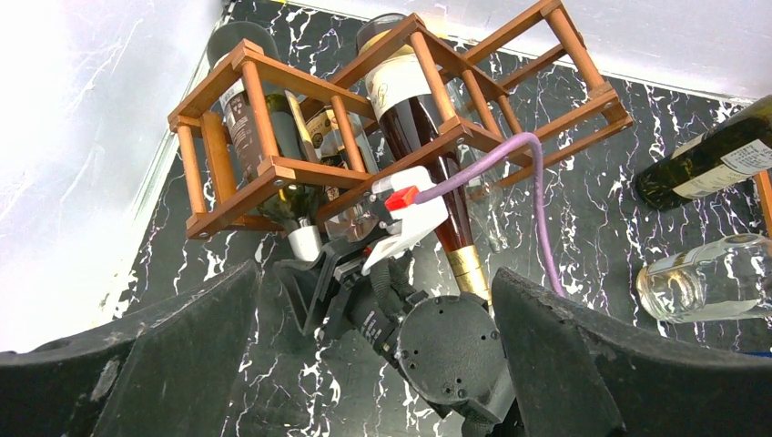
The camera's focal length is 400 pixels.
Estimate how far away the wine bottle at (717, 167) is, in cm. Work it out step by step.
True span ~ 7.3 cm
Edge pixels: (699, 135), (728, 185)
Span in the image = sqrt((728 - 699)**2 + (185 - 135)**2) = 58 px
Depth = focal length * true span / span in the image = 400 * 7.3 / 58 = 50.3 cm
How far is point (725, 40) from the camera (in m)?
0.610
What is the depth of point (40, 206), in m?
0.384
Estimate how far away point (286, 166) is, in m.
0.275
